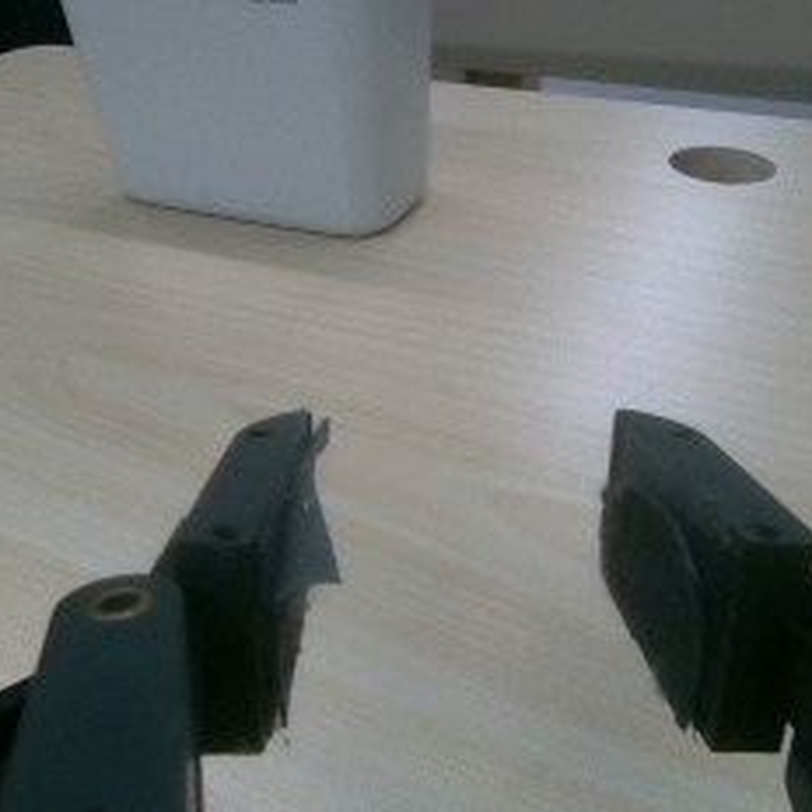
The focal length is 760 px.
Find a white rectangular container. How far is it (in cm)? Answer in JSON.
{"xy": [264, 96], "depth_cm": 28.8}
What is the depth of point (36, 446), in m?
0.223
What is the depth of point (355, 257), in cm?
30.6
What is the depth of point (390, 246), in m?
0.312
